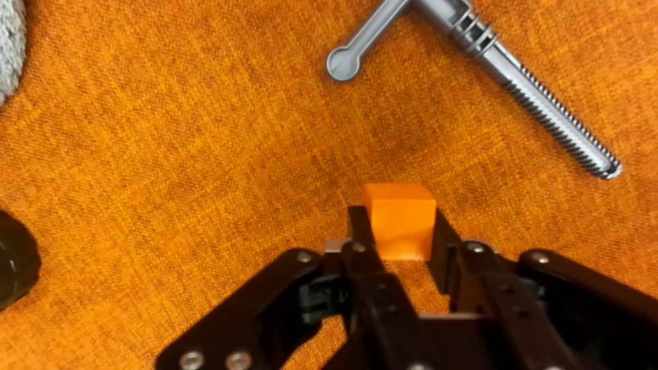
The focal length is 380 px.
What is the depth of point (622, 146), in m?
0.190
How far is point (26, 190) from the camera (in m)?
0.195
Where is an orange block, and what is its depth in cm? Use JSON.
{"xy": [401, 203], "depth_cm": 14.8}
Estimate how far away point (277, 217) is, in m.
0.198
